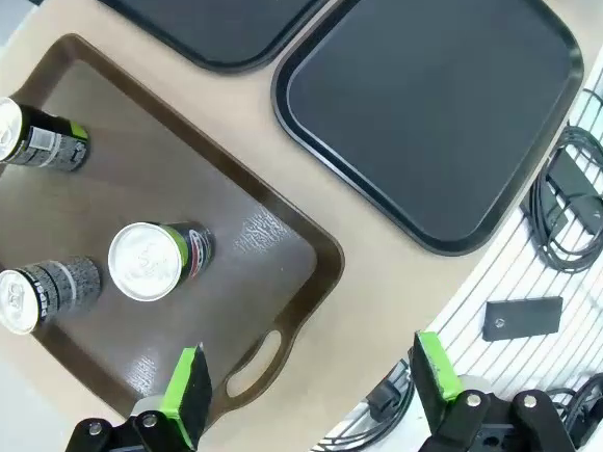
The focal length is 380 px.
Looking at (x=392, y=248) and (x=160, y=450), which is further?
(x=392, y=248)

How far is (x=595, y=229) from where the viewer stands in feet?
1.665

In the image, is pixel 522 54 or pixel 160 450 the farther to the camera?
pixel 522 54

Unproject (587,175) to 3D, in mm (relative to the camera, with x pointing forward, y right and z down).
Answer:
(509, 489, -90)

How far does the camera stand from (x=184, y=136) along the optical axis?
1.110 feet

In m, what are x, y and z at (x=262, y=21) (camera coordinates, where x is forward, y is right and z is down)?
(0.338, -0.038, -0.205)

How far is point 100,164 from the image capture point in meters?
0.339

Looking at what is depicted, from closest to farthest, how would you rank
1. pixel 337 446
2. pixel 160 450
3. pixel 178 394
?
pixel 160 450
pixel 178 394
pixel 337 446

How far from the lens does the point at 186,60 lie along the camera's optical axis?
1.116ft

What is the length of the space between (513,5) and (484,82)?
0.403 ft

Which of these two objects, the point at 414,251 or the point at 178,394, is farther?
the point at 414,251

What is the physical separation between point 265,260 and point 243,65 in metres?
0.188

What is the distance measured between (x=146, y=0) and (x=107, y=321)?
0.346 meters

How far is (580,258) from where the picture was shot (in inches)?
20.16

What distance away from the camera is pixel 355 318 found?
1.173 feet

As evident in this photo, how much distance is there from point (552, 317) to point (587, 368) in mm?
180

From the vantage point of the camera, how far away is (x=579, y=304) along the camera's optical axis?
0.523 metres

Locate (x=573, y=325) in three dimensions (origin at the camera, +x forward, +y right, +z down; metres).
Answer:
(0.525, 0.479, 0.171)

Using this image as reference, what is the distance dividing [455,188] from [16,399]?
589 millimetres

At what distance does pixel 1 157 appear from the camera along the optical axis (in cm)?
22.2

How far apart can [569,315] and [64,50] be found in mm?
821

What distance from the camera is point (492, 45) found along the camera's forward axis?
34.6cm

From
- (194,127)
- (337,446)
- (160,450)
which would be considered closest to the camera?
(160,450)
